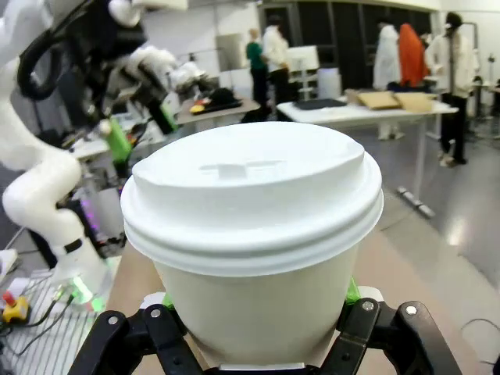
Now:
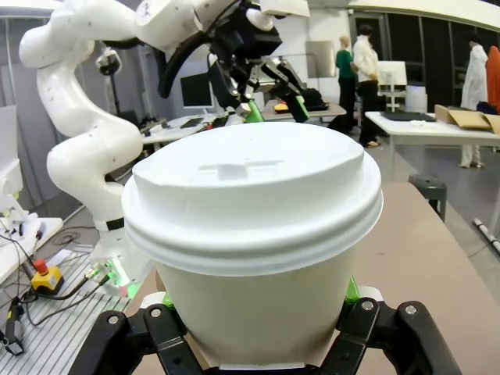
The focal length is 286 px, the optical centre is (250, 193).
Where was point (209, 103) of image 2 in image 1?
[125, 110]
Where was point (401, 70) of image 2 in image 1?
[312, 55]
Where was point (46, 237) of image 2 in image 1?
[6, 270]
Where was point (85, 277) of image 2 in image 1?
[53, 300]
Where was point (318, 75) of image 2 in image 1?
[230, 68]
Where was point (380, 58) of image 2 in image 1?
[290, 46]
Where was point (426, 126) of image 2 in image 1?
[336, 112]
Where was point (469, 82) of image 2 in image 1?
[380, 62]
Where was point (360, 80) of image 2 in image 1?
[271, 70]
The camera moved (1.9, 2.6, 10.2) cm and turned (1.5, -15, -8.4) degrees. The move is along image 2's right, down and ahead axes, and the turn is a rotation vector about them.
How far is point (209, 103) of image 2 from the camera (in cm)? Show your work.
In image 1: (125, 110)
Lens distortion: too large to triangulate
Depth ≈ 278.4 cm
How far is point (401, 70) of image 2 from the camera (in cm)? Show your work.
In image 1: (312, 55)
Lens distortion: too large to triangulate
Depth ≈ 397.8 cm
